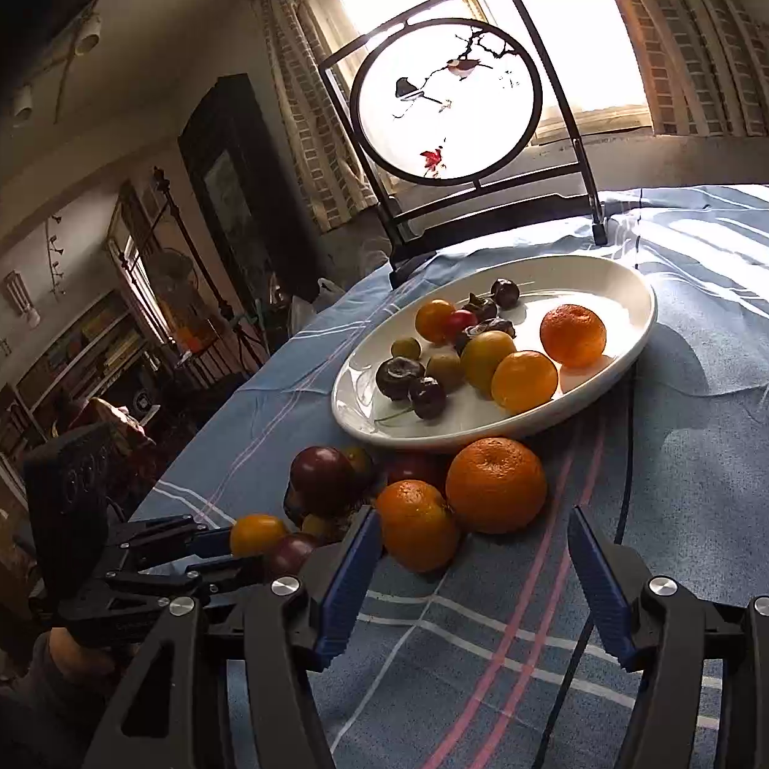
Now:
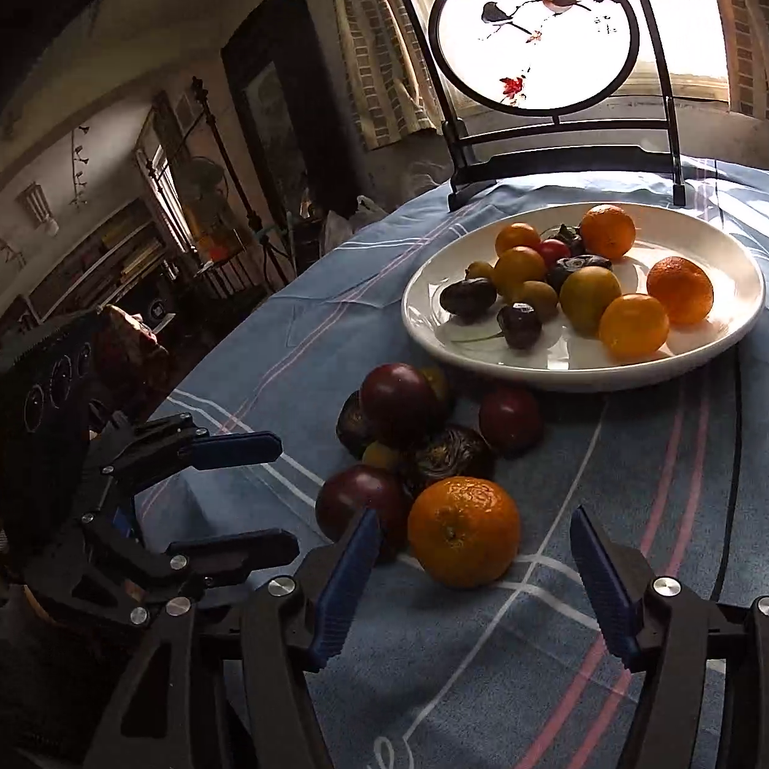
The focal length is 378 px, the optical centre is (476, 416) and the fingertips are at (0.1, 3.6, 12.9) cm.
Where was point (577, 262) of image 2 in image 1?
[480, 328]
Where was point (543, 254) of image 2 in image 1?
[450, 327]
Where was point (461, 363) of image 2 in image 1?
[373, 440]
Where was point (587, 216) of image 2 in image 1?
[494, 283]
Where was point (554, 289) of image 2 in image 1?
[459, 358]
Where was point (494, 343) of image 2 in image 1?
[409, 417]
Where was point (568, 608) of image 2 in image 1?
[462, 640]
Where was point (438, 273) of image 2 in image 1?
[366, 357]
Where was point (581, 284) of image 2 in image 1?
[477, 351]
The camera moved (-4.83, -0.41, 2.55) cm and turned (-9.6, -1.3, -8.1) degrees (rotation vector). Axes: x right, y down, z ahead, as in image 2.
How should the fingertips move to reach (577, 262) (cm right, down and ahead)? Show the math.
Match in image 1: (480, 328)
Lens distortion: too large to triangulate
Depth by eye: about 24.6 cm
Right of the camera: about 7.1 cm
Down from the camera: about -10.9 cm
Offset = (right, down, depth) - fingertips = (7.1, -10.9, 24.6) - (0.1, 3.6, 12.9) = (7.0, -14.5, 11.7) cm
Between the fingers? no
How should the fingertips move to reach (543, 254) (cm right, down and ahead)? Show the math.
Match in image 1: (450, 327)
Lens distortion: too large to triangulate
Depth by eye: about 26.6 cm
Right of the camera: about 5.1 cm
Down from the camera: about -12.3 cm
Offset = (right, down, depth) - fingertips = (5.1, -12.3, 26.6) - (0.1, 3.6, 12.9) = (5.0, -15.9, 13.7) cm
Between the fingers? no
